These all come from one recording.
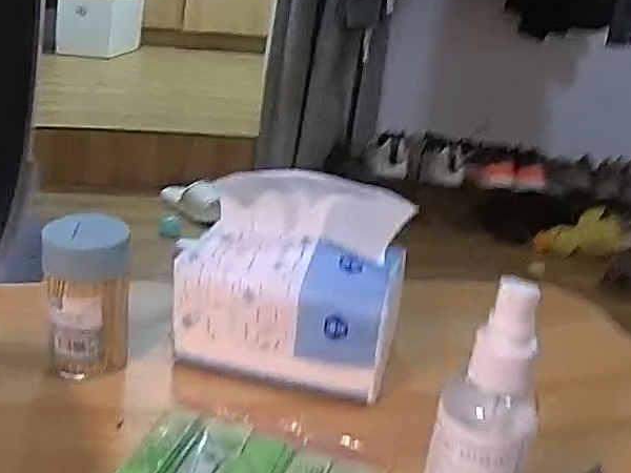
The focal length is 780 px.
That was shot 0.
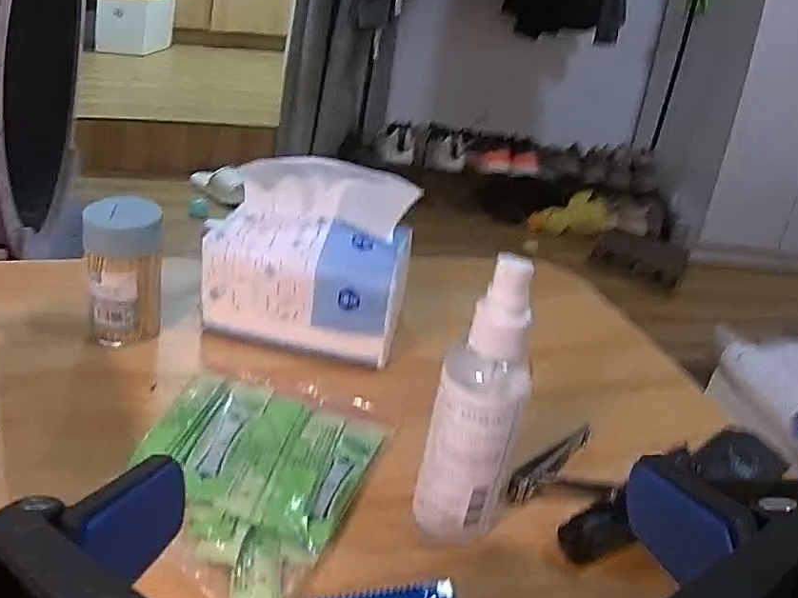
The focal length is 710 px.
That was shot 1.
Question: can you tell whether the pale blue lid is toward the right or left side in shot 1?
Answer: left

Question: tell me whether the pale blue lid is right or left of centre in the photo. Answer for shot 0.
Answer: left

